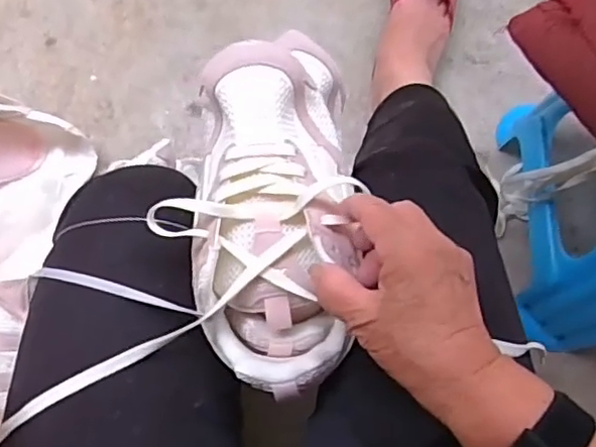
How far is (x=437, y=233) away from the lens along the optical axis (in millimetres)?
331

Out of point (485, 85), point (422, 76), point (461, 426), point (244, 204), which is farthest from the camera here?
point (485, 85)

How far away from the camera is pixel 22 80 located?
819mm

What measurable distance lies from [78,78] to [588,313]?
0.69 metres

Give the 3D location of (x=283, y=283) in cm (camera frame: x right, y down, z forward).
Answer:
(-0.9, 3.6, 36.9)

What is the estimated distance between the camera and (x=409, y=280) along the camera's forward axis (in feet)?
1.02

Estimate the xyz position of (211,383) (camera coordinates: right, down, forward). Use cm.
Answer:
(-5.9, 10.9, 41.3)

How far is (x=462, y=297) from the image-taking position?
1.032 feet

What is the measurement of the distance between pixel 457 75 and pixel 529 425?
62.6 centimetres

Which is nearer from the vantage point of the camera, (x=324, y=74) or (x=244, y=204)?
(x=244, y=204)

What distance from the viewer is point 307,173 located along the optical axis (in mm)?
381

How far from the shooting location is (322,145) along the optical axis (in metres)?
0.41

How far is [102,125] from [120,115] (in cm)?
2.8

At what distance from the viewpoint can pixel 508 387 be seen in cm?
28.9

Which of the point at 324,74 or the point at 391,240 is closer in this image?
the point at 391,240

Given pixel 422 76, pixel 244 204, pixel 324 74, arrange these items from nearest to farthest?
pixel 244 204, pixel 324 74, pixel 422 76

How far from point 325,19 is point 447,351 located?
0.64 metres

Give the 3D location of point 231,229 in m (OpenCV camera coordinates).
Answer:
(-0.041, 0.004, 0.375)

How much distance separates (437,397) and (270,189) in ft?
0.51

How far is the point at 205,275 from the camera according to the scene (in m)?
0.36

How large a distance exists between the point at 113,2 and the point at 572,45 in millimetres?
602

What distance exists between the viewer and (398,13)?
754mm

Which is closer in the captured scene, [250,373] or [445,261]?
[445,261]
